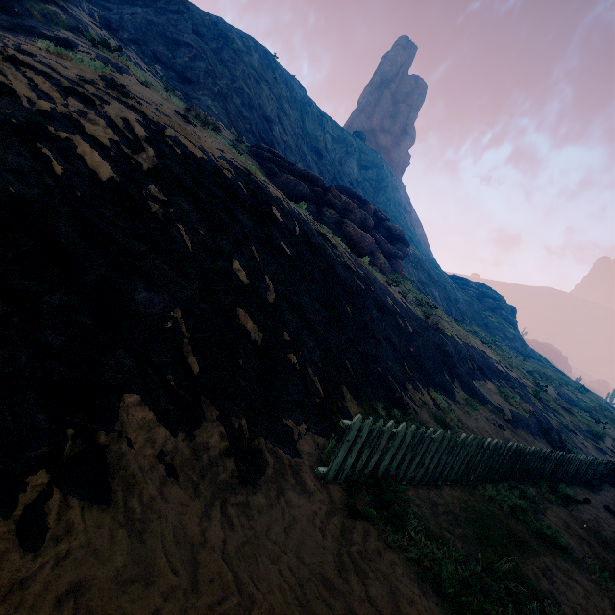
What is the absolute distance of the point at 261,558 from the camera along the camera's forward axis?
2672 millimetres

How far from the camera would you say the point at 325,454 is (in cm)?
438

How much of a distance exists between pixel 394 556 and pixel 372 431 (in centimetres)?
132

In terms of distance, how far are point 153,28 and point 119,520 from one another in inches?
1307

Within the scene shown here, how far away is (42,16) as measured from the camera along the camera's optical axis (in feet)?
38.6

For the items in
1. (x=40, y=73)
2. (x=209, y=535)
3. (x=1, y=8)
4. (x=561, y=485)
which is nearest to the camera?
(x=209, y=535)

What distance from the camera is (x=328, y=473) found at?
13.1ft

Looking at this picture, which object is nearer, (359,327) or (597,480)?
(359,327)

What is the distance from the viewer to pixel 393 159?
72.9m

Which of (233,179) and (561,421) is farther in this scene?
(561,421)

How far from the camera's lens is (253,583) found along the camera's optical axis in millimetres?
2424

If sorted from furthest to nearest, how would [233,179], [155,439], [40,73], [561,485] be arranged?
[561,485], [233,179], [40,73], [155,439]

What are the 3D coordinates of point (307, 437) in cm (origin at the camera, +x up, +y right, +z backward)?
(-190, 1, -449)

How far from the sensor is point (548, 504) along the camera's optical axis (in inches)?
281

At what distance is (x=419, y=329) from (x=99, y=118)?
12.9 meters

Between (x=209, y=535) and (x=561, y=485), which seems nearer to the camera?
(x=209, y=535)

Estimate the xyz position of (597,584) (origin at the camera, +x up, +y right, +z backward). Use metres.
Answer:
(-4.30, 4.49, -4.77)

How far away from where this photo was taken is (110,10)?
77.9 feet

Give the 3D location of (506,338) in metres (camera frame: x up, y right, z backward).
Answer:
(-4.07, 25.96, -40.03)

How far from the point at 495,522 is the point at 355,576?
371cm

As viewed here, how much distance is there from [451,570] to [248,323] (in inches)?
160

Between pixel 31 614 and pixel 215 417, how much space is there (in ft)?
6.29

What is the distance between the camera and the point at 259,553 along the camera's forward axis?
8.95 ft
